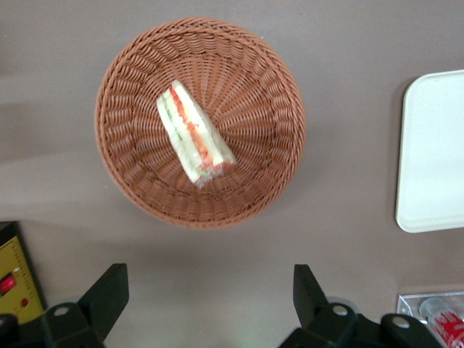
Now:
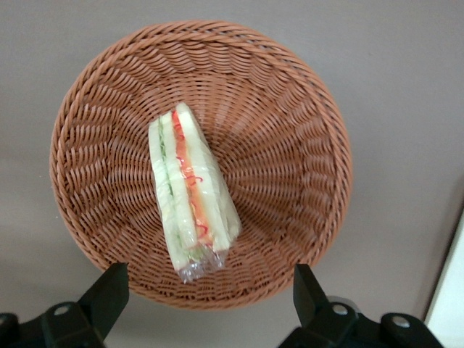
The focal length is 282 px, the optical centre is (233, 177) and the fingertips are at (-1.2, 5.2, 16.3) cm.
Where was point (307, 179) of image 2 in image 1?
[277, 116]
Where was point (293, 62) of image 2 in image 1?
[242, 33]
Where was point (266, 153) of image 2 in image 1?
[242, 103]
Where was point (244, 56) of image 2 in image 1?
[209, 37]
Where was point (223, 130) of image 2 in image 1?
[208, 93]
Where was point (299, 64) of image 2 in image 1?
[246, 34]
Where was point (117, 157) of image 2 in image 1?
[139, 131]
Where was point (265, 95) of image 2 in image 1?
[232, 62]
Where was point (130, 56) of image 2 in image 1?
[134, 55]
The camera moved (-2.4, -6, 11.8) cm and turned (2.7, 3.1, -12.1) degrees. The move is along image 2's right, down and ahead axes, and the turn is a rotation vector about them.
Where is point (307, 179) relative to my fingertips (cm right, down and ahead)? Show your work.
Same point in image 1: (277, 116)
Lens distortion: small
Corrected for the turn = (277, 116) rotated by (-2.7, -3.1, 12.1) degrees = (271, 139)
Disparity in y = 139 - 179 = -40 px
Pixels from centre = 139 - 177 = -38 px
Depth = (focal length * move down - pixels from centre * move ahead) / disparity = (282 * (-6) - (-38) * 11.8) / (-40) = (-1692 - (-448.4)) / (-40) = -1243.6 / (-40) = 31.1 cm
Right of the camera = (x - centre x) * depth / focal length = (307 - 233) * 31.1 / 282 = 8.2 cm
Down from the camera = (y - centre y) * depth / focal length = (179 - 177) * 31.1 / 282 = 0.2 cm
Offset = (right, down, depth) - fingertips = (8.2, 0.2, 31.1) - (-1.2, 5.2, 16.3) = (9.4, -5.0, 14.8) cm
Is that point where the fingertips would close? no
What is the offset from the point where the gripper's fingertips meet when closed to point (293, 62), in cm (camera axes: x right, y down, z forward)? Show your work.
Same point in image 1: (242, 33)
Lens distortion: small
Corrected for the turn = (242, 33) rotated by (-2.7, -3.1, 12.1) degrees = (255, 53)
Disparity in x = 255 - 293 = -38 px
Pixels from centre = 255 - 233 = 22 px
Depth = (focal length * move right - pixels from centre * move ahead) / disparity = (282 * (-2.4) - 22 * 11.8) / (-38) = (-676.8 - 259.6) / (-38) = -936.4 / (-38) = 24.6 cm
Right of the camera = (x - centre x) * depth / focal length = (293 - 233) * 24.6 / 282 = 5.2 cm
Down from the camera = (y - centre y) * depth / focal length = (62 - 177) * 24.6 / 282 = -10.0 cm
Offset = (right, down, depth) - fingertips = (5.2, -10.0, 24.6) - (-1.2, 5.2, 16.3) = (6.4, -15.2, 8.3) cm
Is that point where the fingertips would close? no
